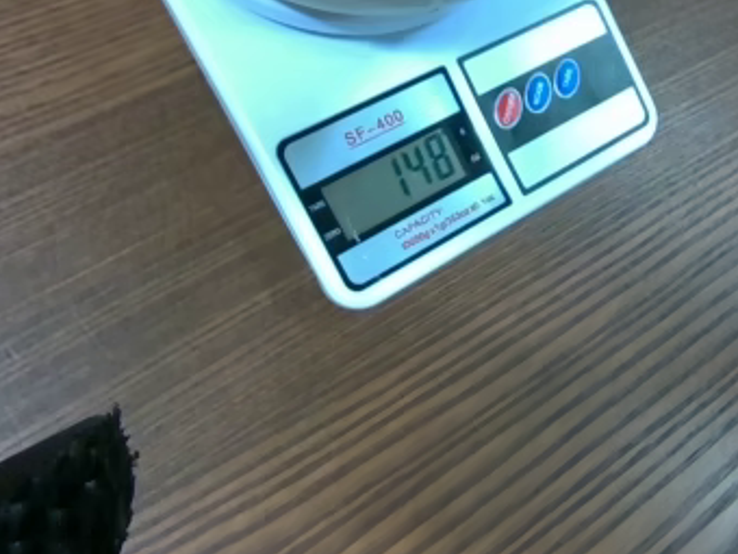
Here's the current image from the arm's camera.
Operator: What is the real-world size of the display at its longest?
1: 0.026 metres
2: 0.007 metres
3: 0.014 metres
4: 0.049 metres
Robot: 4: 0.049 metres
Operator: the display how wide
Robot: 0.020 metres.
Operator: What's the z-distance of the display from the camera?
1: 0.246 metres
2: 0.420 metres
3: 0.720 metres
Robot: 1: 0.246 metres
